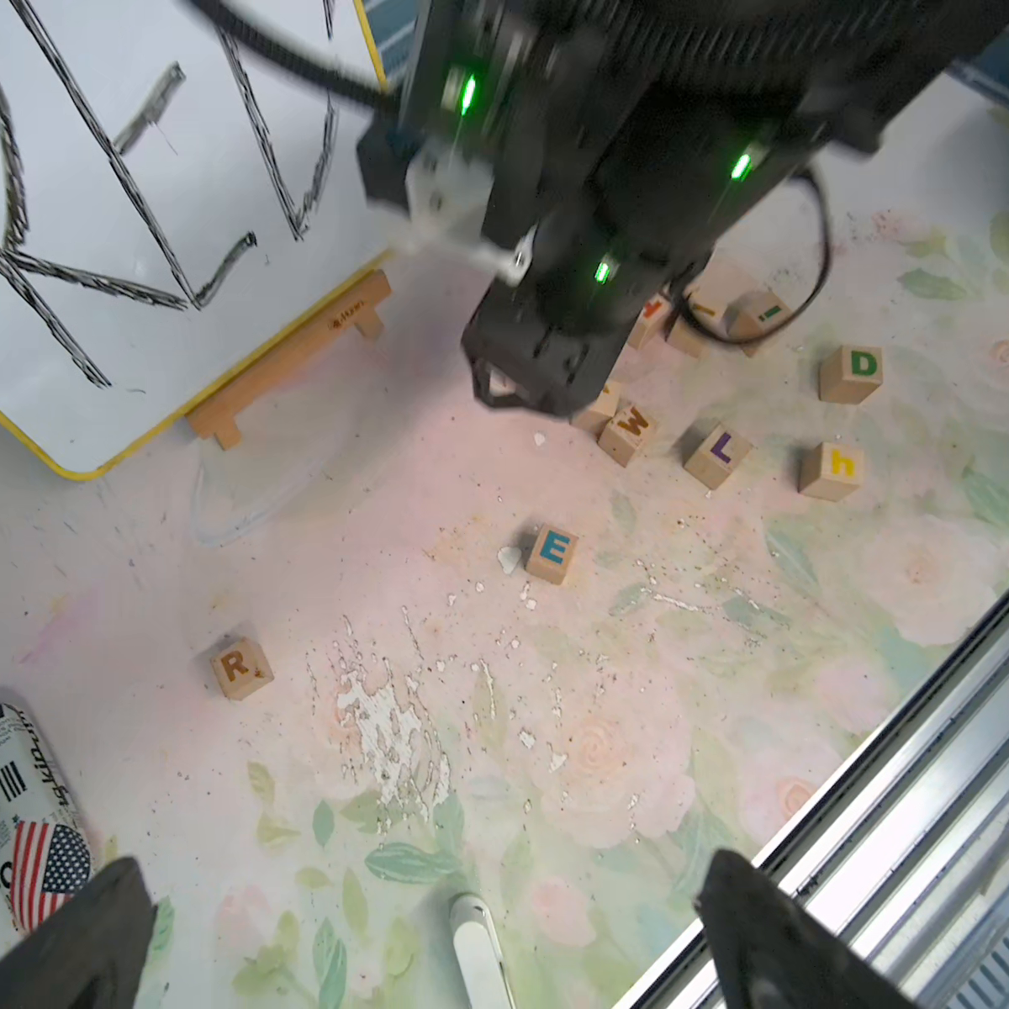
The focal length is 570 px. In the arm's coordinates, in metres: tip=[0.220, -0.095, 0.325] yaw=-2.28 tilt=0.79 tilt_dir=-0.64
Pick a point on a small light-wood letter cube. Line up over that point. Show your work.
Small light-wood letter cube: at (242, 667)
Spot straight below the gripper: (453, 769)
Offset right in the image ≈ -0.148 m
Offset up in the image ≈ 0.064 m
Image right, in the arm's axes = (cos(yaw), sin(yaw)) = (cos(-2.28), sin(-2.28)) = (-0.651, -0.759)
Image up, in the arm's axes = (-sin(yaw), cos(yaw)) = (0.759, -0.651)
Move = offset right · image right + offset up · image up = -0.148 · (-0.651, -0.759) + 0.064 · (0.759, -0.651) = (0.145, 0.071) m
New position = tip + move = (0.220, -0.095) + (0.145, 0.071) = (0.365, -0.024) m
Length of the move = √(0.145² + 0.071²) = 0.161 m
Lined up before moving (within 0.02 m)? 0.161 ≥ 0.02, so no
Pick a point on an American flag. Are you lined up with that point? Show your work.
American flag: at (51, 849)
Spot straight below the gripper: (453, 769)
Offset right in the image ≈ -0.264 m
Offset up in the image ≈ -0.045 m
Image right, in the arm's axes = (cos(yaw), sin(yaw)) = (cos(-2.28), sin(-2.28)) = (-0.651, -0.759)
Image up, in the arm's axes = (-sin(yaw), cos(yaw)) = (0.759, -0.651)
Move = offset right · image right + offset up · image up = -0.264 · (-0.651, -0.759) + (-0.045) · (0.759, -0.651) = (0.138, 0.230) m
New position = tip + move = (0.220, -0.095) + (0.138, 0.230) = (0.358, 0.135) m
Length of the move = √(0.138² + 0.230²) = 0.268 m
Lined up (within 0.02 m)? 0.268 ≥ 0.02, so no
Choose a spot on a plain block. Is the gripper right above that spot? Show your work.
Plain block: at (724, 450)
Spot straight below the gripper: (453, 769)
Offset right in the image ≈ 0.203 m
Offset up in the image ≈ 0.207 m
Image right, in the arm's axes = (cos(yaw), sin(yaw)) = (cos(-2.28), sin(-2.28)) = (-0.651, -0.759)
Image up, in the arm's axes = (-sin(yaw), cos(yaw)) = (0.759, -0.651)
Move = offset right · image right + offset up · image up = 0.203 · (-0.651, -0.759) + 0.207 · (0.759, -0.651) = (0.025, -0.289) m
New position = tip + move = (0.220, -0.095) + (0.025, -0.289) = (0.245, -0.384) m
Length of the move = √(0.025² + (-0.289)²) = 0.290 m
Lined up (within 0.02 m)? 0.290 ≥ 0.02, so no
